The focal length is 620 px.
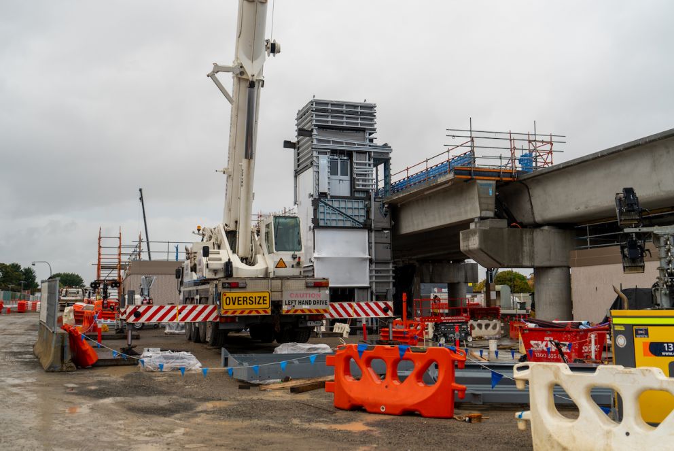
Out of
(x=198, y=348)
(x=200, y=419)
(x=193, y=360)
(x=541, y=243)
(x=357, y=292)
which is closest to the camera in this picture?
(x=200, y=419)

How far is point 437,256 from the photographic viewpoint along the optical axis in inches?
1508

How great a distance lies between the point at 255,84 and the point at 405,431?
11193 millimetres

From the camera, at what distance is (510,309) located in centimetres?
4288

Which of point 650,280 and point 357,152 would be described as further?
point 357,152

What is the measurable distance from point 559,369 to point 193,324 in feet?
50.8

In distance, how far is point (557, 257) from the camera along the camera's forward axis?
22.1 metres

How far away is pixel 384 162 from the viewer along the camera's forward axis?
30.1 meters

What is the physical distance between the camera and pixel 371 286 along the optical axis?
2794cm

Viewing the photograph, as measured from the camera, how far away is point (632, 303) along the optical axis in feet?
54.2

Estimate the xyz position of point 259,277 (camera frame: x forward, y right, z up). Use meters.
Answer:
(15.57, -1.93, -1.29)

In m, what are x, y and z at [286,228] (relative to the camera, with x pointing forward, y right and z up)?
(16.55, -1.35, -0.07)

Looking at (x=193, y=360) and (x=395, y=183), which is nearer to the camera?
(x=193, y=360)

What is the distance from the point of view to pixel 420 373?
7.76 m

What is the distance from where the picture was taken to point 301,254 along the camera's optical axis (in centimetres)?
1647

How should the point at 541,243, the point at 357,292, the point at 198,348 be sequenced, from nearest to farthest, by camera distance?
the point at 198,348, the point at 541,243, the point at 357,292

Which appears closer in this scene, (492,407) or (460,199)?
(492,407)

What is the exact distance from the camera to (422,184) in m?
24.5

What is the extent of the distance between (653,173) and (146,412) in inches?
589

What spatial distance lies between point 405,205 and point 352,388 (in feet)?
66.5

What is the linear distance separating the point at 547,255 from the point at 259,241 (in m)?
10.9

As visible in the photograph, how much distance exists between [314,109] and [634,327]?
2396 cm

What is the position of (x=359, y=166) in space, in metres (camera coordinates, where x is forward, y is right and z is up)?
(28.95, 1.06, 2.76)
